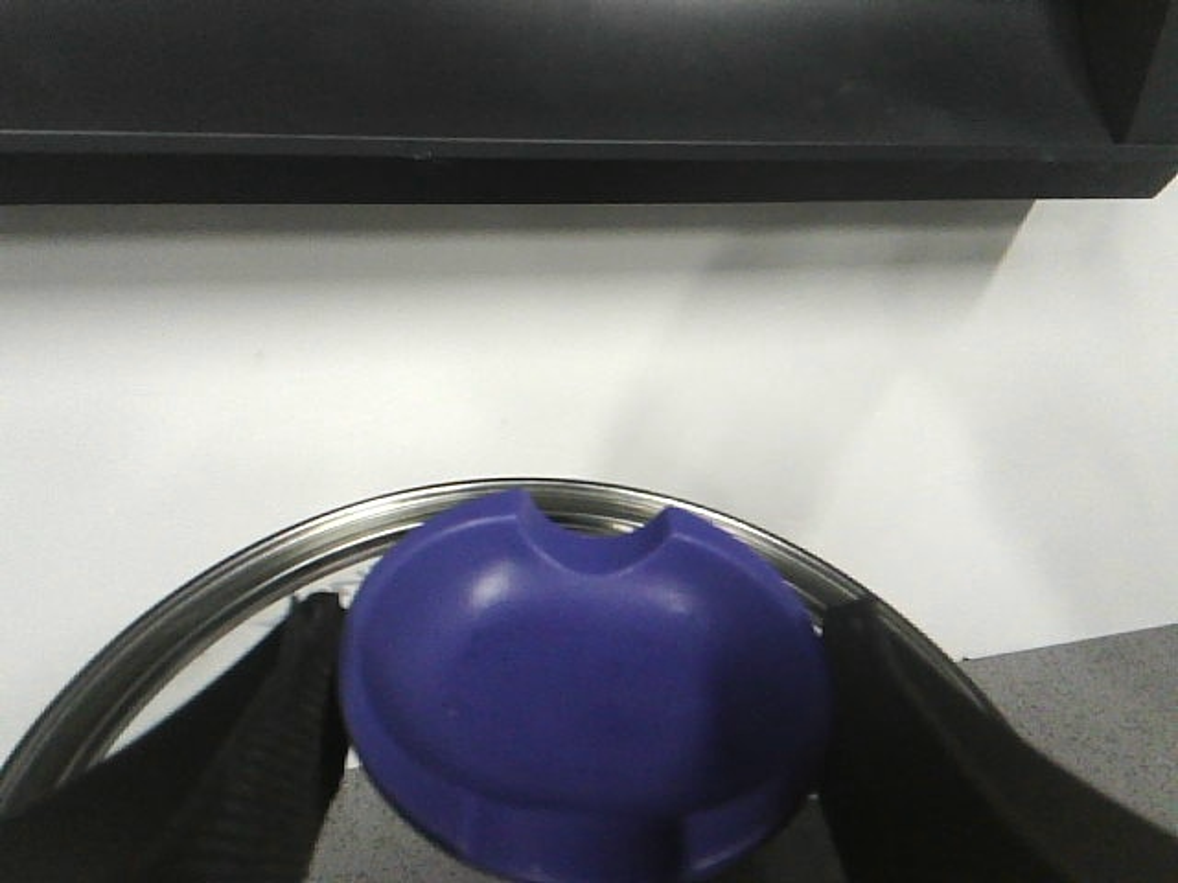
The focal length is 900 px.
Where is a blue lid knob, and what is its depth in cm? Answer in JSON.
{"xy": [578, 707], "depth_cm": 11.7}
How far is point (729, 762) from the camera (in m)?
0.110
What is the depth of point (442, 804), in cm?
9.8
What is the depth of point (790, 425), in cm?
46.3
